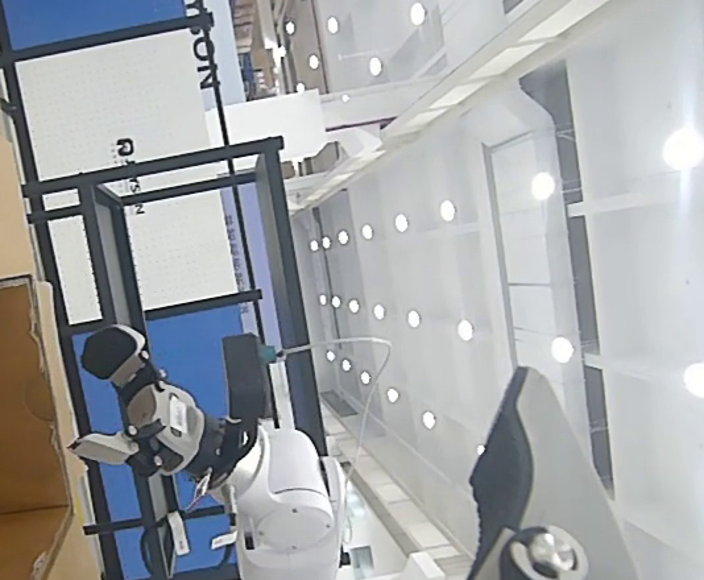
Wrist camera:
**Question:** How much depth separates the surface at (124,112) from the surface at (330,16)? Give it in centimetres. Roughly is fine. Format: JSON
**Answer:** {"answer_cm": 361}

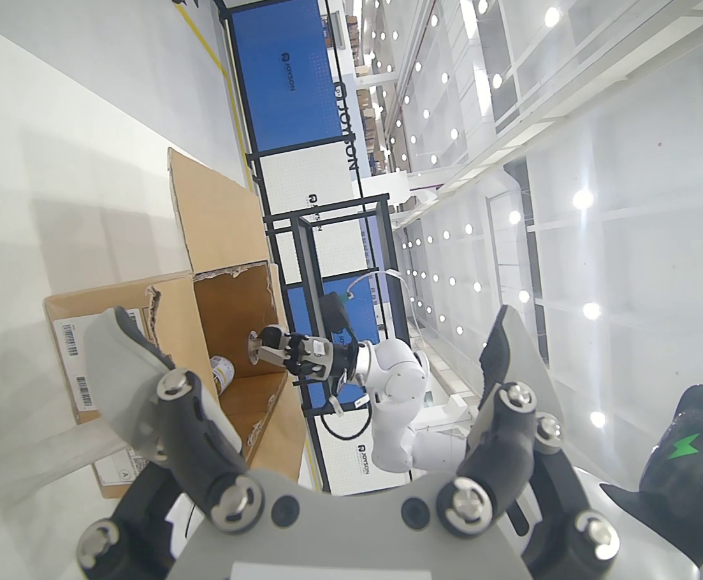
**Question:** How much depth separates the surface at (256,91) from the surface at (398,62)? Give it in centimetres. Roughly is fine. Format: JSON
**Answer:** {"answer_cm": 264}

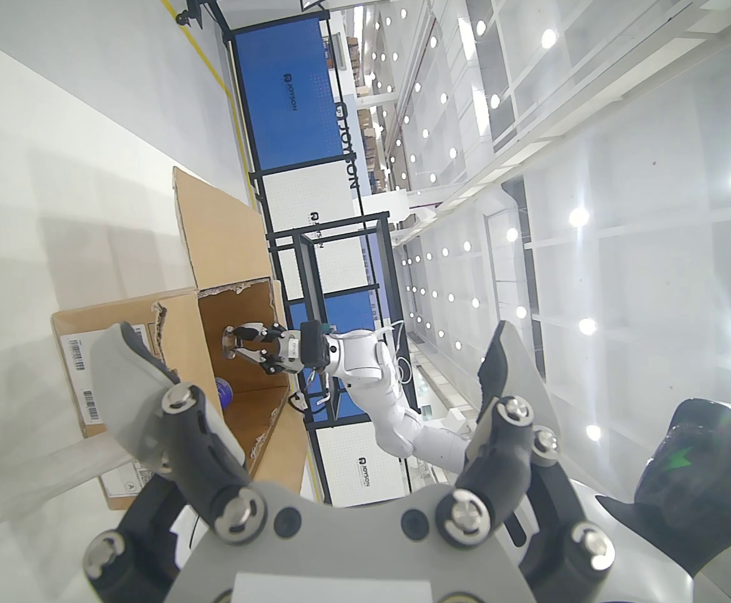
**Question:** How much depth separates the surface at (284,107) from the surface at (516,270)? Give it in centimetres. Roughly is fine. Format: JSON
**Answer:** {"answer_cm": 213}

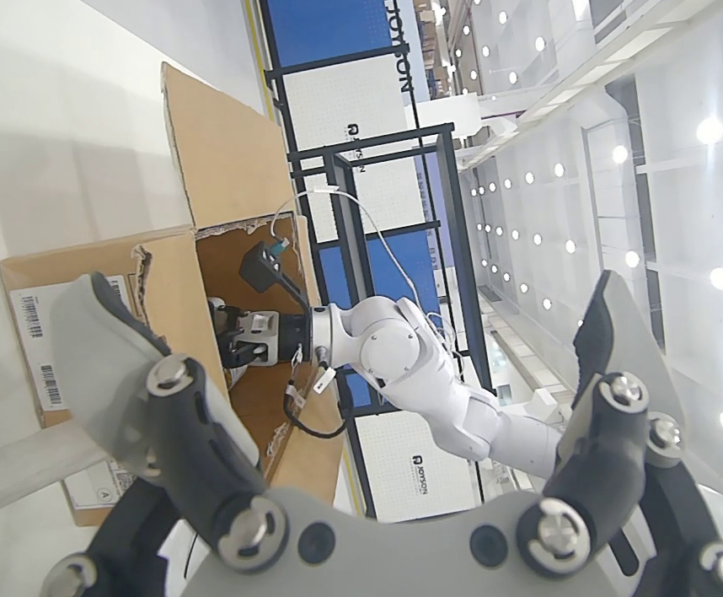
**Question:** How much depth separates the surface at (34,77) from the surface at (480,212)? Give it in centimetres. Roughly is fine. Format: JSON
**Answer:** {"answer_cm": 632}

